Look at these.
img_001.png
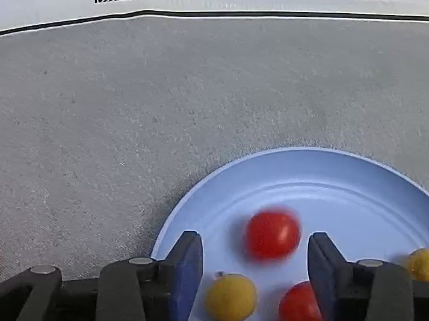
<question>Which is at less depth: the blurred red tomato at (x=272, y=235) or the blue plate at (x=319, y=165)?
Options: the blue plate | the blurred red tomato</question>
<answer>the blurred red tomato</answer>
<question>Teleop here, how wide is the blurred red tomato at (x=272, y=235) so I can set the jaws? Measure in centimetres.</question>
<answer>3 cm</answer>
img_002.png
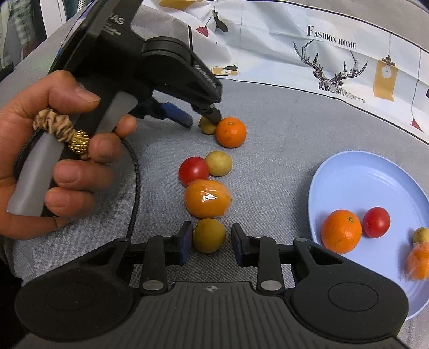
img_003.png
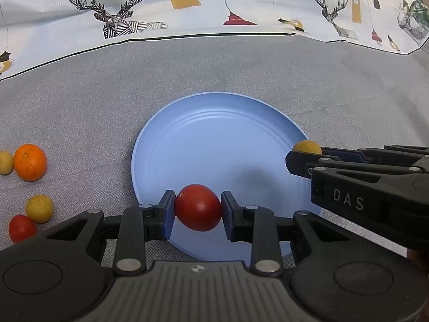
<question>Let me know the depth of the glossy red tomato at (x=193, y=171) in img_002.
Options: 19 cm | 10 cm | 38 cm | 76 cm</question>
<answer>19 cm</answer>
